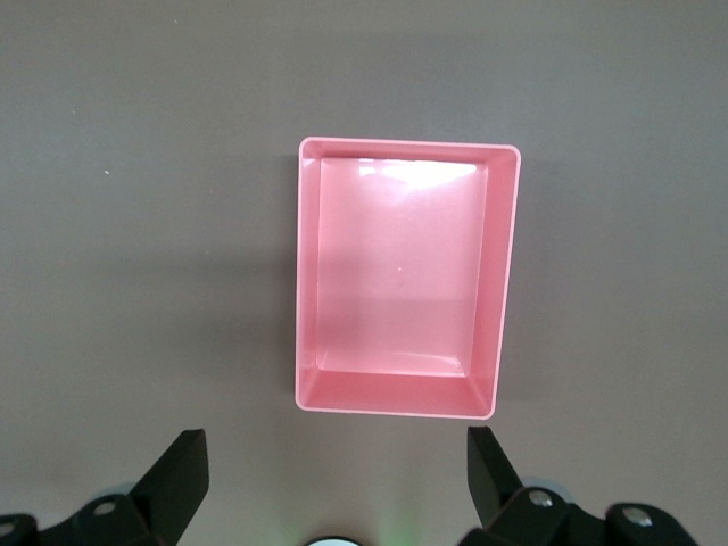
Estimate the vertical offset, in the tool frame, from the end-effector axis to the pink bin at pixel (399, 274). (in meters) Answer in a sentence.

The up/down move of the end effector in its own frame that lines it up with the pink bin at pixel (399, 274) is 0.009 m up.

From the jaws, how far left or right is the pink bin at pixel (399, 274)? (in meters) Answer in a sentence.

In the left-right direction, the pink bin at pixel (399, 274) is displaced from the claw by 0.060 m right.

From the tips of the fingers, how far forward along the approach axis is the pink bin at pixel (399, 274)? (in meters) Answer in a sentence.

Depth-wise, along the approach, the pink bin at pixel (399, 274) lies in front of the fingers by 0.441 m.

